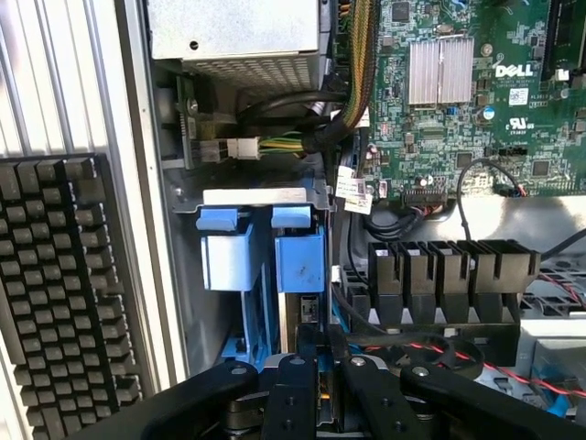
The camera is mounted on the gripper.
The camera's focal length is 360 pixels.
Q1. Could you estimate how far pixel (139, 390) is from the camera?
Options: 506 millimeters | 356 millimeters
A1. 356 millimeters

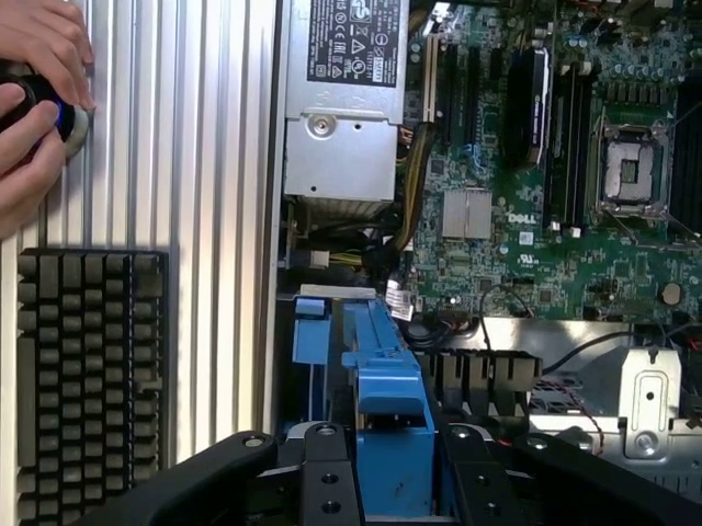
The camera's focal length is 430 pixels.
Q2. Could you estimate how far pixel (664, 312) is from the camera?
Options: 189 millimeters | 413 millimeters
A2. 413 millimeters

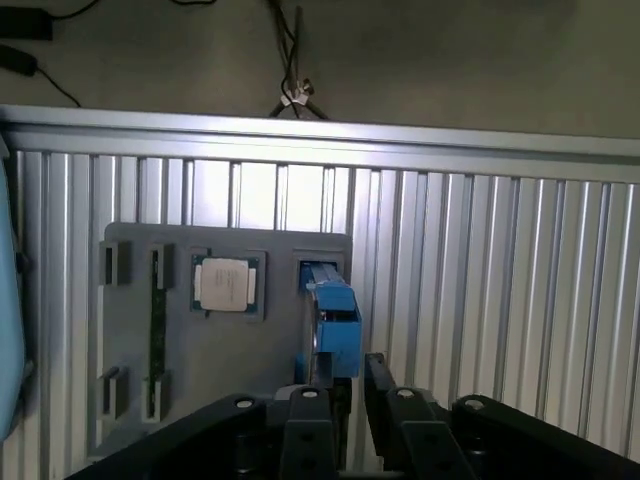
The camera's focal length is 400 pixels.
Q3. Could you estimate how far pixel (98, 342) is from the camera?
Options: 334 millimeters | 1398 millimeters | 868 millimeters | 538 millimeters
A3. 334 millimeters

